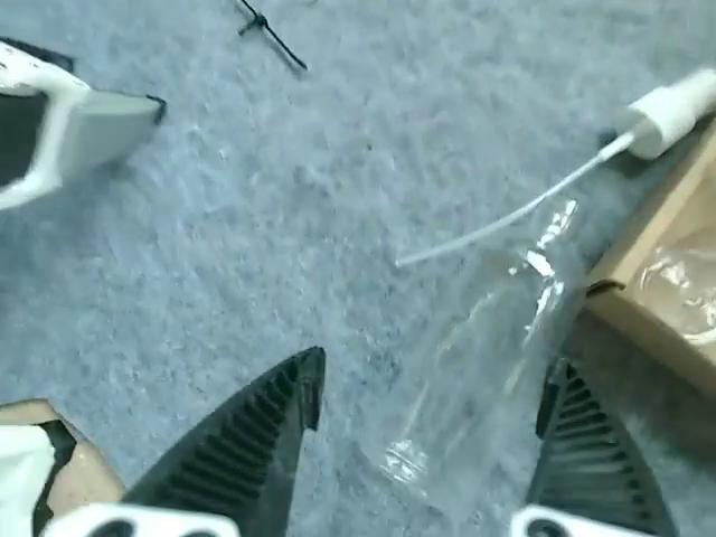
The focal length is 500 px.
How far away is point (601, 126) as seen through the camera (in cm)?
20.5

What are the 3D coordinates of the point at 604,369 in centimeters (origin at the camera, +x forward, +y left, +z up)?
(18.4, -8.5, -3.7)

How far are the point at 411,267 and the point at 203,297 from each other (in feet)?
0.283

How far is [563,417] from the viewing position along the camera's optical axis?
0.330 feet

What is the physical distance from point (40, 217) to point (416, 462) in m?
0.192

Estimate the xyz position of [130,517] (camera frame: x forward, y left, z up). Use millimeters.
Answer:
(70, 33, -34)

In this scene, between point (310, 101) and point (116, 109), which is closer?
point (116, 109)

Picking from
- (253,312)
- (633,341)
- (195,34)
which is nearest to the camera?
(633,341)

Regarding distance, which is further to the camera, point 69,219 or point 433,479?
point 69,219

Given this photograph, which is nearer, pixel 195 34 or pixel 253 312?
pixel 253 312

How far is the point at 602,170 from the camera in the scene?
201mm

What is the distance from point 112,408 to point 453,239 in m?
0.153

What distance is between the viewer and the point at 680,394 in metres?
0.180

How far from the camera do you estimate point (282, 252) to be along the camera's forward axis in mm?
208

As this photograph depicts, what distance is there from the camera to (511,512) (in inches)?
7.02

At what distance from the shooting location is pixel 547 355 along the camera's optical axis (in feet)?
0.616

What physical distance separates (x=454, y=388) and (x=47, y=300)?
0.572ft

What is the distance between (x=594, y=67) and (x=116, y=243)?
215mm

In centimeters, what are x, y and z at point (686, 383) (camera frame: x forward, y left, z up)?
(18.1, -11.3, -4.1)

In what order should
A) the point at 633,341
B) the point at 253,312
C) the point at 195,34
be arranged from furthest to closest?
1. the point at 195,34
2. the point at 253,312
3. the point at 633,341

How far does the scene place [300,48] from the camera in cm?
22.9

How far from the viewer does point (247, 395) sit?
0.106 metres

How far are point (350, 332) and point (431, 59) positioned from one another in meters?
0.123
